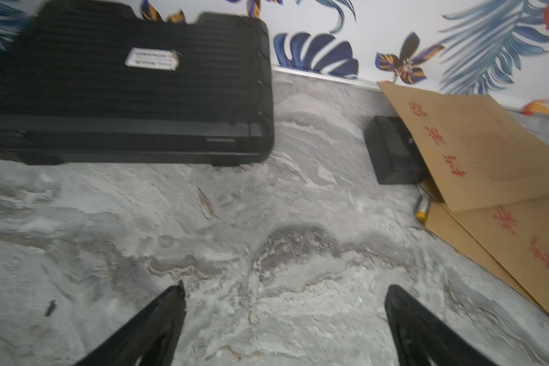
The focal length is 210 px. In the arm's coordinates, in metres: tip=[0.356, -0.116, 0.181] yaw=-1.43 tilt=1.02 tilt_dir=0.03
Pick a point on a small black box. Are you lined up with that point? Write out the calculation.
Small black box: pixel (397, 162)
Spot straight below the gripper: (259, 309)
Offset right in the picture ~ 0.195 m
Offset up in the picture ~ 0.179 m
Picture right, in the arm's axes = (cos(yaw), sin(yaw)) = (cos(-1.43), sin(-1.43)) = (0.140, -0.990)
Picture up, in the arm's axes = (-sin(yaw), cos(yaw)) = (0.990, 0.140)
Move = offset right * picture right + offset up * picture up = 0.195 * (0.140, -0.990) + 0.179 * (0.990, 0.140) = (0.205, -0.168) m
New position = tip + move = (0.356, -0.116) + (0.205, -0.168) = (0.561, -0.284) m
Length of the move = sqrt(0.205**2 + (-0.168)**2) = 0.265 m
Lined up (within 0.02 m)? 0.265 >= 0.02, so no
